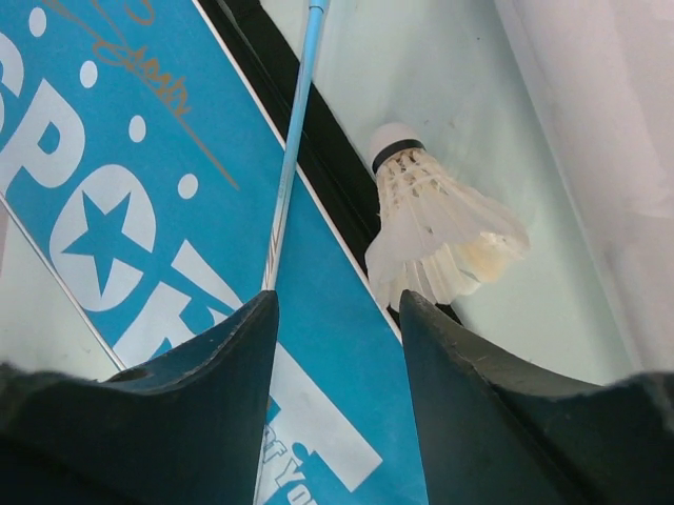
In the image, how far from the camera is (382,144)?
7.95 inches

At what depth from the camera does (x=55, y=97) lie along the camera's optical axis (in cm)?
30.7

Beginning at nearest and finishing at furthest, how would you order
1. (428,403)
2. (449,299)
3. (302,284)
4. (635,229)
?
(428,403), (635,229), (449,299), (302,284)

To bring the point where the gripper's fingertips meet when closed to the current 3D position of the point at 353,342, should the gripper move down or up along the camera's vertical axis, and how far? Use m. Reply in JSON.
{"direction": "down", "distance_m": 0.028}

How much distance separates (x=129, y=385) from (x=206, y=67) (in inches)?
8.81

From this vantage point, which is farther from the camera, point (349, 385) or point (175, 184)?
point (175, 184)

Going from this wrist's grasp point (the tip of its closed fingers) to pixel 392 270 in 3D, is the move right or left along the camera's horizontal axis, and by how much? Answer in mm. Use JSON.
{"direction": "right", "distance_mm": 21}

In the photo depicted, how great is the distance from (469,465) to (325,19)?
9.01 inches

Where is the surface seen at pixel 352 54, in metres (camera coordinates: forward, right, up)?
(0.219, 0.006, 0.108)

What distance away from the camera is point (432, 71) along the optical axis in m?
0.202

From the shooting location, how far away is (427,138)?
0.668 ft

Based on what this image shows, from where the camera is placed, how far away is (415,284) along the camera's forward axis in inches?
7.59

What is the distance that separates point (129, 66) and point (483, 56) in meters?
0.228

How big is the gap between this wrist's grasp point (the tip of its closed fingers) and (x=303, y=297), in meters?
0.073

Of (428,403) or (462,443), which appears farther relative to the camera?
(428,403)

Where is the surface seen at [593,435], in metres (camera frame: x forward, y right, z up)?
(0.040, 0.025, -0.018)

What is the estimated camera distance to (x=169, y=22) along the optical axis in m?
0.255

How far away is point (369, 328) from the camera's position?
0.675ft

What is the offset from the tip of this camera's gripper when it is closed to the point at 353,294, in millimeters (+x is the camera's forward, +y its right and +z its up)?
(59, 7, -3)

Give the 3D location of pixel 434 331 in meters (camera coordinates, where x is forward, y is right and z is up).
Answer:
(0.103, 0.023, -0.019)

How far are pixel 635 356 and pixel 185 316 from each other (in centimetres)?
23.6

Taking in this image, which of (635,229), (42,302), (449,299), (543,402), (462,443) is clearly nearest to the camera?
(543,402)

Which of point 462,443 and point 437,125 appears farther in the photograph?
point 437,125

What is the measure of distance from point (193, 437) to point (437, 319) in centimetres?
7.0

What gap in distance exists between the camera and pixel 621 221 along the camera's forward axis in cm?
16.8

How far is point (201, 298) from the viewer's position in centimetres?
25.1

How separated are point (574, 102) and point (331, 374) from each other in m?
0.170
